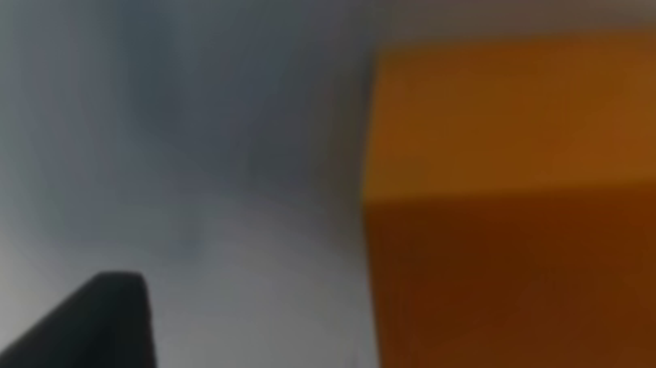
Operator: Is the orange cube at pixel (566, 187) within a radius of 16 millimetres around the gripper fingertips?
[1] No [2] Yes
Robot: 1
